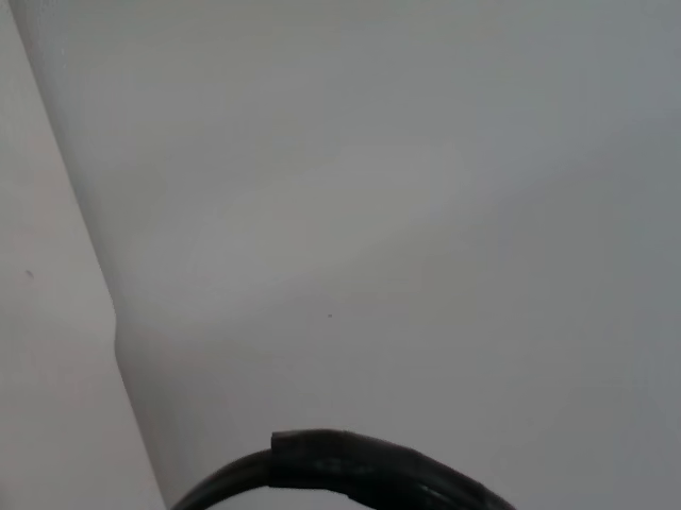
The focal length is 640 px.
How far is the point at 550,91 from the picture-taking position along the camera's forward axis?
1.677ft

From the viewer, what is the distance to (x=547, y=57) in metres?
0.52

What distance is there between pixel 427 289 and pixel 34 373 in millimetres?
269

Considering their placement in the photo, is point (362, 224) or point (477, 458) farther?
point (362, 224)

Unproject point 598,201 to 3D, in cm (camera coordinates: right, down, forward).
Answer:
(18.3, -4.0, 47.3)

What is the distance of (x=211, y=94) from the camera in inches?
23.45

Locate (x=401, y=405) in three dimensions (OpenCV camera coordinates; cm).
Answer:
(3.9, 10.7, 46.2)

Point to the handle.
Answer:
(351, 468)

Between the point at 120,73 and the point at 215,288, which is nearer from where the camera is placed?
the point at 215,288

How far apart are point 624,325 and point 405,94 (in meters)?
0.25

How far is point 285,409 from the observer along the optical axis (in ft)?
1.58

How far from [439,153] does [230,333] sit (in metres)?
0.22

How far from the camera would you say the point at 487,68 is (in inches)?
20.92

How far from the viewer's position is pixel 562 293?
0.46 m

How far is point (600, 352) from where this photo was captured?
44.0 centimetres

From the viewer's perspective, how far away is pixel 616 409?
0.43 m

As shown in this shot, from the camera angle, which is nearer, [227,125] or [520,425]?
[520,425]

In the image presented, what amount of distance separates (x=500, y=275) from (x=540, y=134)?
118 millimetres
